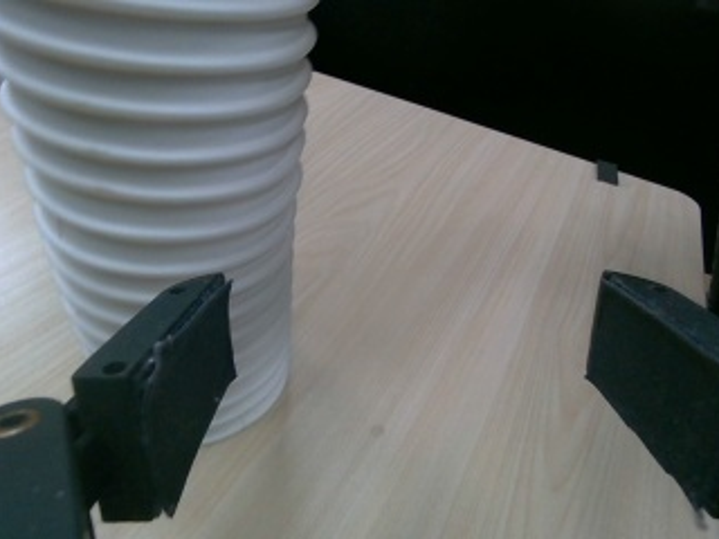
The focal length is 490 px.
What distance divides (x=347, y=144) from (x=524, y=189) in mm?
166

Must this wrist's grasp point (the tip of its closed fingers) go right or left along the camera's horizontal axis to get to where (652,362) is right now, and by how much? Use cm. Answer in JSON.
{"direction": "right", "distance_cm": 3.7}

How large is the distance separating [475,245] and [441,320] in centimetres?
8.8

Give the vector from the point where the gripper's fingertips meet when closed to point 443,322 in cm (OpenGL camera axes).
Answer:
(3.9, -2.4, -17.4)

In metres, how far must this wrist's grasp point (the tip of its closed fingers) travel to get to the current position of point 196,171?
0.066

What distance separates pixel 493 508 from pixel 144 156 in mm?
189

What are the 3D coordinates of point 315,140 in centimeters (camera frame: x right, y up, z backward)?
(-4.0, 11.9, -44.9)

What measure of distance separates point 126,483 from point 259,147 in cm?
9.4

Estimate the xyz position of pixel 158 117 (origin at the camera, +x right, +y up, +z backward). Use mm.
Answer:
(-49, 37, -118)

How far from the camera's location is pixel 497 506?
20.6 centimetres

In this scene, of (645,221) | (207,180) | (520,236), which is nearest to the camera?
(207,180)

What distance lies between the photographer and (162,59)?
11.2cm

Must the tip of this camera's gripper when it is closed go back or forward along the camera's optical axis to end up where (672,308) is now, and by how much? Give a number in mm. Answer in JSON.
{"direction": "back", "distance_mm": 34}

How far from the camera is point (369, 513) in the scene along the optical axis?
19.7 cm

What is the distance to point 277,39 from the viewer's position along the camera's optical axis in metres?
0.127

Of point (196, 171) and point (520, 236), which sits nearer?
point (196, 171)

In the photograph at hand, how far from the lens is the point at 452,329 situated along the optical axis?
0.933 ft

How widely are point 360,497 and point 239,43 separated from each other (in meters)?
0.173

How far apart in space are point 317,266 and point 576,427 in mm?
172

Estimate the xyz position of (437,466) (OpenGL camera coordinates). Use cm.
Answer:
(3.5, -8.7, -21.6)

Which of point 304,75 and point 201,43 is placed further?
point 304,75

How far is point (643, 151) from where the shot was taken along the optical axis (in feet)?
2.324

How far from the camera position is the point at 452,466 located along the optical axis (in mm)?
217

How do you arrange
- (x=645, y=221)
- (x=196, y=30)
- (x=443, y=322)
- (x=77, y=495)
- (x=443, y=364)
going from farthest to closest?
(x=645, y=221) > (x=443, y=322) > (x=443, y=364) > (x=196, y=30) > (x=77, y=495)

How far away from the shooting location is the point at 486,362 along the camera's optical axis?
0.268 metres

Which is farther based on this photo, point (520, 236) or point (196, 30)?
point (520, 236)

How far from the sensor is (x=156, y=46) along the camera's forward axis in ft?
0.366
